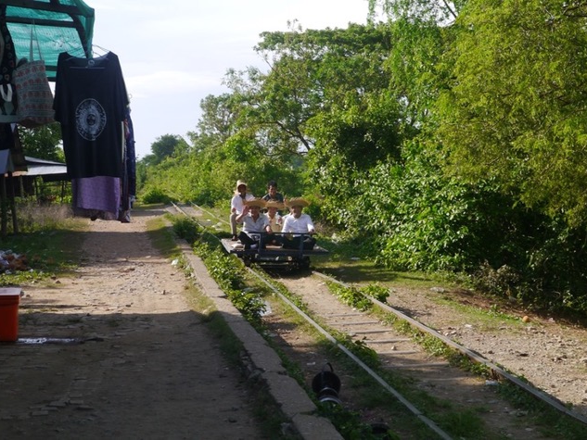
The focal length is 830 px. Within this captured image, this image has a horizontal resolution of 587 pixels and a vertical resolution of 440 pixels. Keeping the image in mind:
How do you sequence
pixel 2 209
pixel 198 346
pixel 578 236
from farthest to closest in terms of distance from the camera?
pixel 2 209
pixel 578 236
pixel 198 346

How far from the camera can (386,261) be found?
2005cm

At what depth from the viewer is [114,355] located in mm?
10085

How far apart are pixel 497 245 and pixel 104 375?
40.6 feet

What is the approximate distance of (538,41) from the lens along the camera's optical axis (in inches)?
528

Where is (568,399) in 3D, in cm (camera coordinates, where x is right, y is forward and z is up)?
(319, 959, -208)

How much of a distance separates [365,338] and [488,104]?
203 inches

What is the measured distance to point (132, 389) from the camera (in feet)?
27.7

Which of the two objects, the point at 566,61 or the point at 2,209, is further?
the point at 2,209

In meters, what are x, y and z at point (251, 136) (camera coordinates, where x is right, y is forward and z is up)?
(-2.02, 40.06, 4.04)

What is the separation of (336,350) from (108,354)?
302cm

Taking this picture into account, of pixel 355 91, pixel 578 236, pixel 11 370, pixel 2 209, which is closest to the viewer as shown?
pixel 11 370

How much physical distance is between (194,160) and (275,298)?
47.3 meters

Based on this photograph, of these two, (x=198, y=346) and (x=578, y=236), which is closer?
(x=198, y=346)

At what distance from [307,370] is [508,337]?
4078mm

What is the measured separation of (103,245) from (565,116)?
1641cm

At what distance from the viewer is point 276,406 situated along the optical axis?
7.43 metres

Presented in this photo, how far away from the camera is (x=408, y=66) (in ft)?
81.9

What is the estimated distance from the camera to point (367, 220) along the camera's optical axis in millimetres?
23407

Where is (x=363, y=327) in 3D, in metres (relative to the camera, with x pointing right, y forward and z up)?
(1.13, 13.24, -1.72)

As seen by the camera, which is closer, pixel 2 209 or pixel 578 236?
pixel 578 236

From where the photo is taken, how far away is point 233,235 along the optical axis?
2042cm

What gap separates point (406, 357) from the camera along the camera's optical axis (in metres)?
11.3
